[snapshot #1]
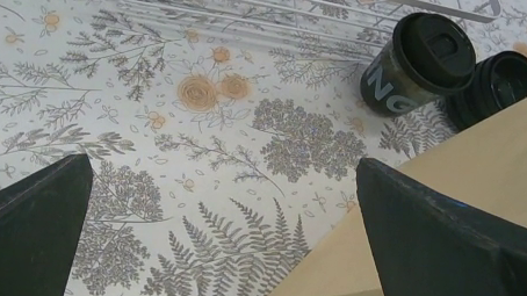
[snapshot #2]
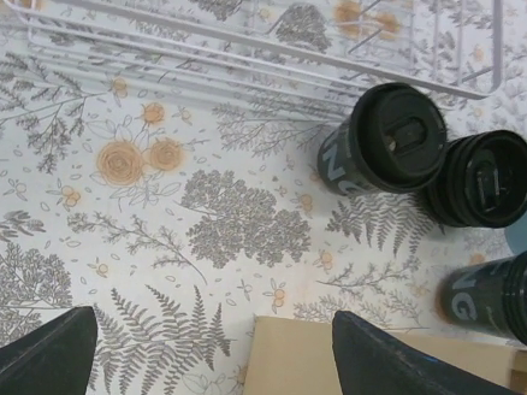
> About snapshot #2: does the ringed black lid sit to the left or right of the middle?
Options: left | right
right
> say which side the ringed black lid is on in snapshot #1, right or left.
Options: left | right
right
